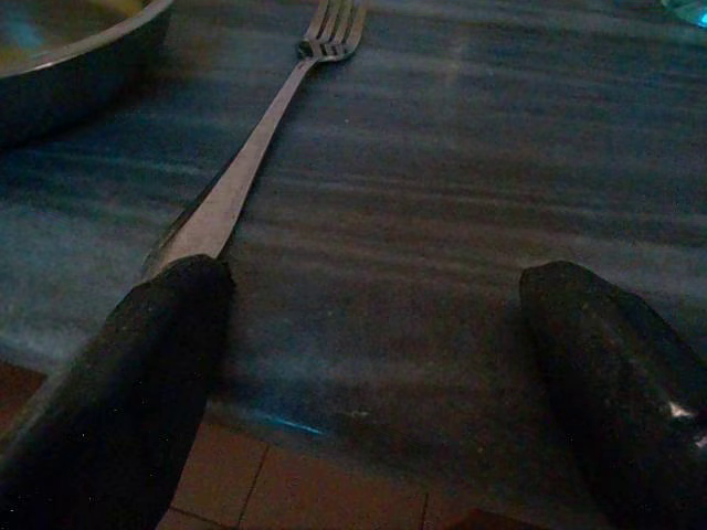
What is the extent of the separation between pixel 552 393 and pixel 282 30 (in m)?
0.179

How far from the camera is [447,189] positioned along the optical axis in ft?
0.435

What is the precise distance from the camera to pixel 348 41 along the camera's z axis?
0.187 metres

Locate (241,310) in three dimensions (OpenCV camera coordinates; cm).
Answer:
(-2.6, 1.2, 10.3)

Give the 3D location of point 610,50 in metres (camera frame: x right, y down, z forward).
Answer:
(0.118, -0.095, 0.201)

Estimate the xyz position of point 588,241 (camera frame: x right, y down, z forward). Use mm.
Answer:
(65, -5, 122)

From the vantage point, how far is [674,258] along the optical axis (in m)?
0.119

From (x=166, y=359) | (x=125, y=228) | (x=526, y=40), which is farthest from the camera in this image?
(x=526, y=40)

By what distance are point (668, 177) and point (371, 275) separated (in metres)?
0.107

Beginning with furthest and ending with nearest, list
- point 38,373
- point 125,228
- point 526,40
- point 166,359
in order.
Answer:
point 526,40 > point 125,228 > point 38,373 > point 166,359

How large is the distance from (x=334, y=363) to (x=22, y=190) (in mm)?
99

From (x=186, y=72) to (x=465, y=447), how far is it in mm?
159

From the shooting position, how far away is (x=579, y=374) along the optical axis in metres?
0.074

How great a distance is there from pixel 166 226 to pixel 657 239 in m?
0.135

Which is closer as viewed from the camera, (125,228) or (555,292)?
(555,292)

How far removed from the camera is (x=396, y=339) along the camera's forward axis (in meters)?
0.099

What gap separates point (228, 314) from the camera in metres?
0.100

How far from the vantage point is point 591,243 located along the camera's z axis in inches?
4.77

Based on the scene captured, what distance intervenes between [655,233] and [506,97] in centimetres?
7.5

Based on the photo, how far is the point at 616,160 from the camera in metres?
0.146

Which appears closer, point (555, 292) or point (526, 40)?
point (555, 292)

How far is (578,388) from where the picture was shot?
0.075 metres

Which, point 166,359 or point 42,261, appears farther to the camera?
point 42,261
